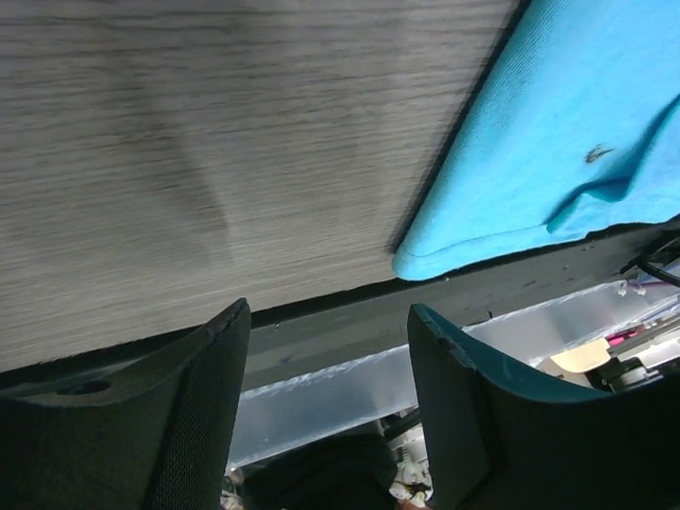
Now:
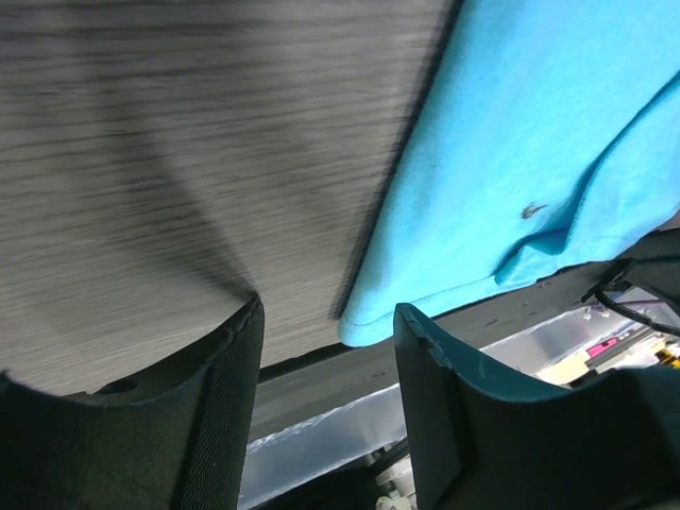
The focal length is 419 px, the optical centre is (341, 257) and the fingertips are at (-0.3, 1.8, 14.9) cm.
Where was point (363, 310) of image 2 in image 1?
[423, 240]
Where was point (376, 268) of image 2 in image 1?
[444, 194]
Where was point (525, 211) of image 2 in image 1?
[590, 155]
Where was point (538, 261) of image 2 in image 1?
[592, 213]
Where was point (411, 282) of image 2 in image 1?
[470, 218]
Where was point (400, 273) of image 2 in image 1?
[464, 203]
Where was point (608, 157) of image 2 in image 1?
out of view
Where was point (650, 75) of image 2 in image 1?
out of view
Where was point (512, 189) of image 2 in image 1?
[583, 126]
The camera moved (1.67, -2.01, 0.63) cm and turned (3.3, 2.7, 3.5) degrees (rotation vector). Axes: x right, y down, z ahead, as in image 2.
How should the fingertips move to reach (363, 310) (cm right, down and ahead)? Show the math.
Same point in image 1: (423, 240)
Lens distortion: small
With the camera's turn undone = (423, 240) rotated by (-3.3, -2.7, -3.5) degrees = (402, 260)
Parallax in y = 260 - 310 = -50 px
Pixels from centre = 260 - 257 = 3 px
Depth = (focal length * move down - pixels from centre * move ahead) / parallax = (419 * (-2.01) - 3 * 0.63) / (-50) = (-842.19 - 1.89) / (-50) = -844.08 / (-50) = 16.9 cm
Right of the camera = (x - centre x) * depth / focal length = (363 - 341) * 16.9 / 419 = 0.9 cm
Down from the camera = (y - centre y) * depth / focal length = (310 - 257) * 16.9 / 419 = 2.1 cm
Offset = (right, down, depth) - fingertips = (0.9, 2.1, 16.9) - (-0.3, 1.8, 14.9) = (1.2, 0.3, 2.0) cm
Between the fingers? maybe
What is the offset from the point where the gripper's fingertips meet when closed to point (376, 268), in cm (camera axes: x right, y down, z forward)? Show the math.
Same point in image 1: (444, 194)
Lens distortion: small
With the camera's turn undone = (444, 194) rotated by (-3.3, -2.7, -3.5) degrees = (419, 214)
Parallax in y = 214 - 268 = -54 px
Pixels from centre = 214 - 257 = -43 px
Depth = (focal length * move down - pixels from centre * move ahead) / parallax = (419 * (-2.01) - (-43) * 0.63) / (-54) = (-842.19 - (-27.09)) / (-54) = -815.1 / (-54) = 15.1 cm
Right of the camera = (x - centre x) * depth / focal length = (376 - 341) * 15.1 / 419 = 1.3 cm
Down from the camera = (y - centre y) * depth / focal length = (268 - 257) * 15.1 / 419 = 0.4 cm
Offset = (right, down, depth) - fingertips = (1.3, 0.4, 15.1) - (-0.3, 1.8, 14.9) = (1.6, -1.4, 0.2) cm
Between the fingers? maybe
